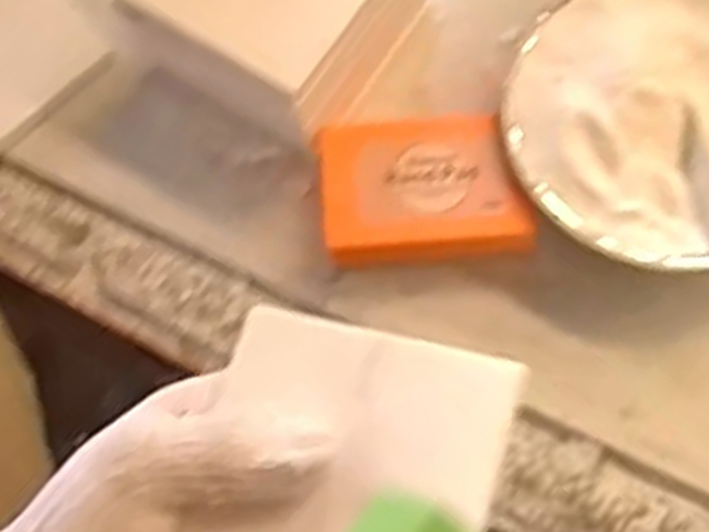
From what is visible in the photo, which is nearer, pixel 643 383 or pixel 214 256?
pixel 643 383

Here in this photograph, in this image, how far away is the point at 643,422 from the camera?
0.471 metres

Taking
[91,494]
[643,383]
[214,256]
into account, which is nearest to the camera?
[91,494]

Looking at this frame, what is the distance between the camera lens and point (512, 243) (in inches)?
19.01

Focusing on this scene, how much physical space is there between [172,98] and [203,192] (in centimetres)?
5.5

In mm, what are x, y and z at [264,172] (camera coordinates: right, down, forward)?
(-41, -45, 529)

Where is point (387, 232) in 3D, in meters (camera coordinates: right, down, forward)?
(0.016, -0.015, 0.491)

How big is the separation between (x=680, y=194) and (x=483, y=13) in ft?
0.464

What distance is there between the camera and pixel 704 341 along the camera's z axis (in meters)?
0.478

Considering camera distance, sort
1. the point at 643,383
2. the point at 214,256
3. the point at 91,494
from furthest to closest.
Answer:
the point at 214,256 > the point at 643,383 > the point at 91,494

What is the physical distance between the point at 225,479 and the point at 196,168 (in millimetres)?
214

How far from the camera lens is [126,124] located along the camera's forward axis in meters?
0.552

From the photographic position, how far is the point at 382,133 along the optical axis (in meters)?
0.500

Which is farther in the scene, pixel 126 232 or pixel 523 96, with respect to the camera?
pixel 126 232

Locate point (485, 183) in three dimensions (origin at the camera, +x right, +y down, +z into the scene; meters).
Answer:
(0.059, -0.037, 0.488)

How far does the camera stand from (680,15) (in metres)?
0.493

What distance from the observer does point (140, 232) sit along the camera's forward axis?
536 mm

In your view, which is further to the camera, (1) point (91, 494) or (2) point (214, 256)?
(2) point (214, 256)

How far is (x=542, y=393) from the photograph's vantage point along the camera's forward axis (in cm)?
49.0

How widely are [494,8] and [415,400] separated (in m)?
0.254

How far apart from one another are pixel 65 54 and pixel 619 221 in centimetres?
28.4

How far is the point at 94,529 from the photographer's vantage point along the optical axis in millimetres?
356

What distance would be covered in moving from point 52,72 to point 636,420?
324mm
